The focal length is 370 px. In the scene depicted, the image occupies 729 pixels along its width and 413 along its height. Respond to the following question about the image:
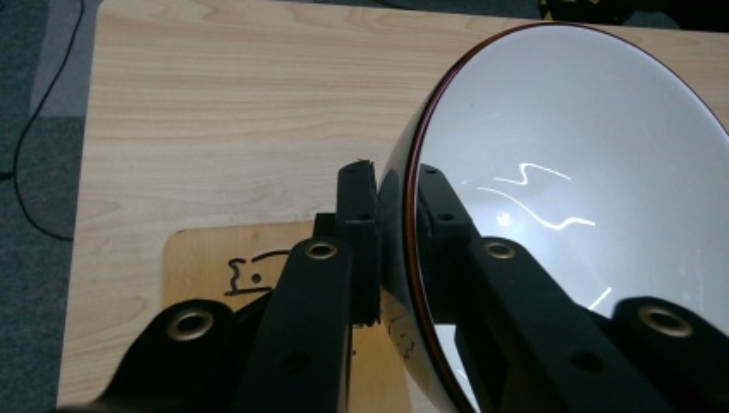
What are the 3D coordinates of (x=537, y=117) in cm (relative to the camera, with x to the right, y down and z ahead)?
(7.5, -3.8, 16.1)

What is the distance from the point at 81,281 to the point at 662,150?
30.8cm

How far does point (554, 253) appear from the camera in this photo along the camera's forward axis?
0.171m

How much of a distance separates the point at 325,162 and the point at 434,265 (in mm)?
208

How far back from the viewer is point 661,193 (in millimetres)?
162

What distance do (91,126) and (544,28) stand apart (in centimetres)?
27.7

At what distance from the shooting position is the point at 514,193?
0.567 feet

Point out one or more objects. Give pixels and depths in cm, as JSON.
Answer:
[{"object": "white bowl", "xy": [568, 198], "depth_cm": 17.4}]

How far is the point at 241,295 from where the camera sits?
230 mm

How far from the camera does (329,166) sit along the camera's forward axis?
0.282 m

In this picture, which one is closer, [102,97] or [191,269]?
[191,269]

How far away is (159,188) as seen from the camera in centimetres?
24.7

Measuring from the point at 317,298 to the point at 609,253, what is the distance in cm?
16.0

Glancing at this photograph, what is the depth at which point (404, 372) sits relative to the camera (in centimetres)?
23.6

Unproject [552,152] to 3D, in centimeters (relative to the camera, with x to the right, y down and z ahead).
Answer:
(8.6, -2.5, 17.0)

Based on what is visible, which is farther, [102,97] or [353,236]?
[102,97]

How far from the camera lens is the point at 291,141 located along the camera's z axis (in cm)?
28.2
